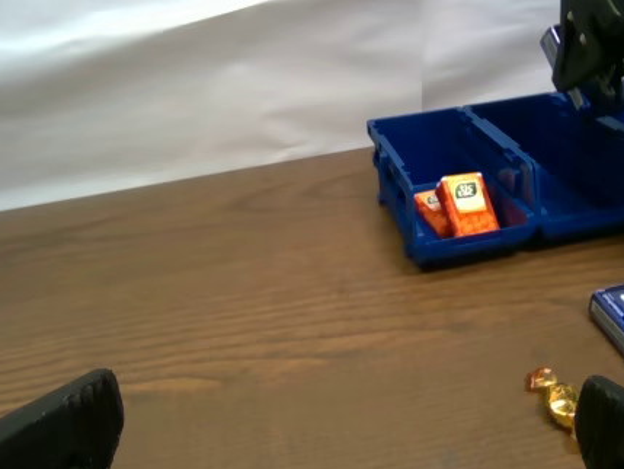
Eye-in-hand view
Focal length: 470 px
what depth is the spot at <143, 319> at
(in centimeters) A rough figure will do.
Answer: The depth is 39 centimeters.
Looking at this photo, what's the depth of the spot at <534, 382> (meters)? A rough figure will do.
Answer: 0.28 meters or so.
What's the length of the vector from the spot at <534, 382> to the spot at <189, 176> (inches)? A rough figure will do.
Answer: Approximately 19 inches.
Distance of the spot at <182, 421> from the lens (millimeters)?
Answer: Maybe 302 millimeters.
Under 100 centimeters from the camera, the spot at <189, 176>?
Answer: Yep
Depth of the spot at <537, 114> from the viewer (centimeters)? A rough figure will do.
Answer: The spot at <537, 114> sits about 48 centimeters away.
